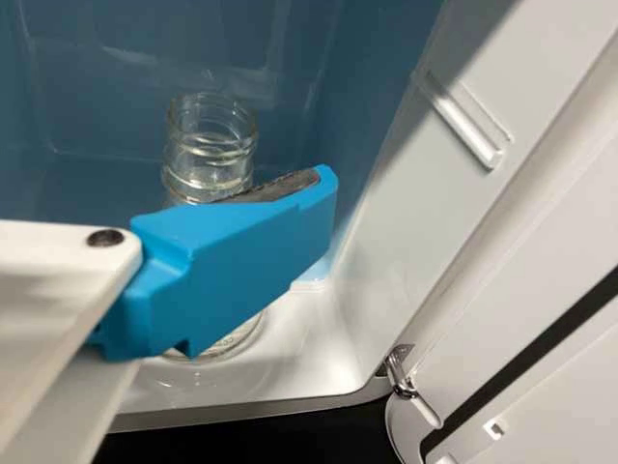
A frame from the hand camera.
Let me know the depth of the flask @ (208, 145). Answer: 15.7 cm.
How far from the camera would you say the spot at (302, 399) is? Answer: 24.2 cm.
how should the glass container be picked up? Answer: gently, with a light but steady grip
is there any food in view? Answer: no, there isn't any food in view.
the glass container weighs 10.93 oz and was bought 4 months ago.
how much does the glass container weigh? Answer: the glass container weighs 10.93 oz.
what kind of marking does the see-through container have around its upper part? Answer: it has raised ridges running around it.
